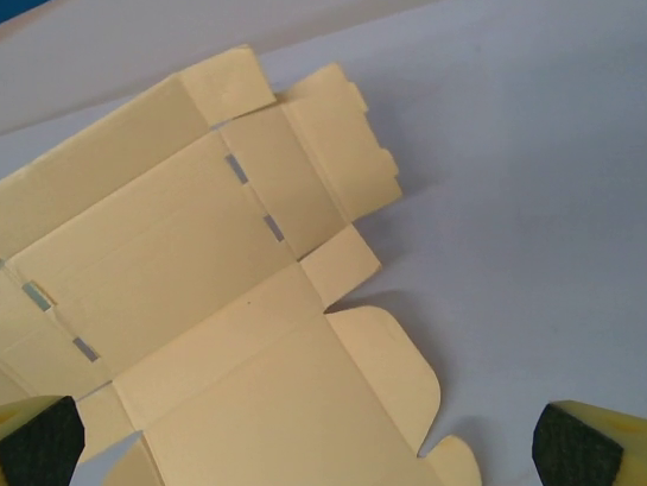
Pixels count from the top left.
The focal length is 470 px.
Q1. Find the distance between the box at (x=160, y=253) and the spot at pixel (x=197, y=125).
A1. About 8.1 centimetres

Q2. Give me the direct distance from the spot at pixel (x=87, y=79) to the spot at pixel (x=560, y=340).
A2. About 56.6 centimetres

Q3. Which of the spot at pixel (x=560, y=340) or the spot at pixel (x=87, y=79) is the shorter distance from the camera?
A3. The spot at pixel (x=560, y=340)

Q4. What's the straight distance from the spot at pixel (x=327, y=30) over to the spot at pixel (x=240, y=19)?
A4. About 9.0 centimetres

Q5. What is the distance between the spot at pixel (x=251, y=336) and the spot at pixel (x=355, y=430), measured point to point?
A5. About 9.1 centimetres

